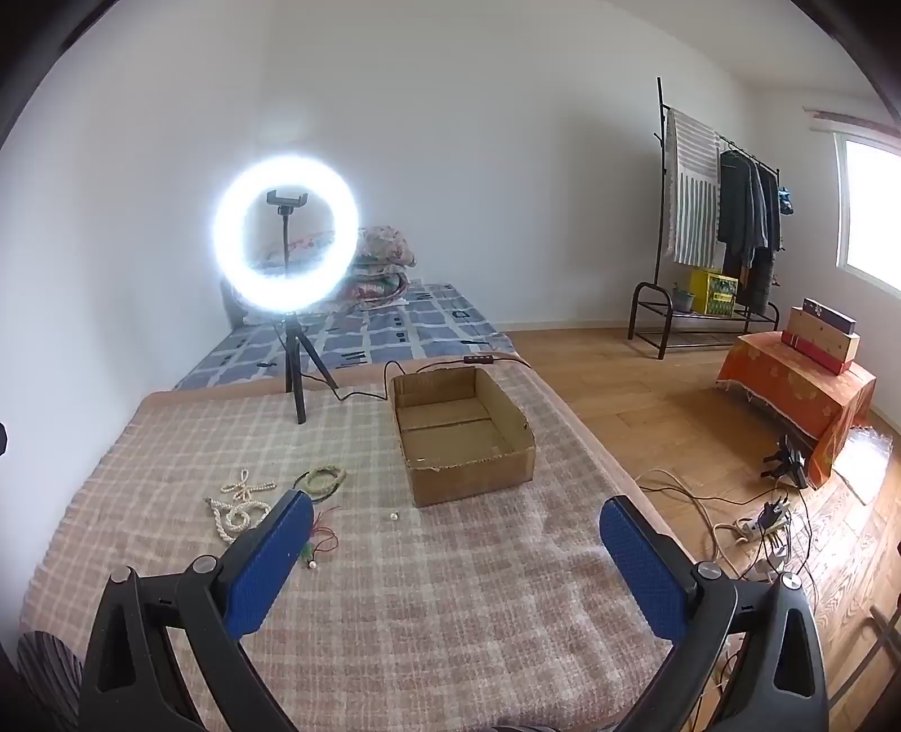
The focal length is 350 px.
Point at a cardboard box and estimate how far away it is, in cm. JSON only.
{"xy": [467, 441], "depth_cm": 53.5}
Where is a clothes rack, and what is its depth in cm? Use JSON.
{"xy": [670, 311], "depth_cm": 155.3}
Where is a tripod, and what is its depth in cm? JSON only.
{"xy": [295, 337], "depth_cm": 60.1}
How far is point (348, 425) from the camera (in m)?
0.584
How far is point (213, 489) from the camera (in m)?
0.422
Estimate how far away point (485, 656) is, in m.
0.246
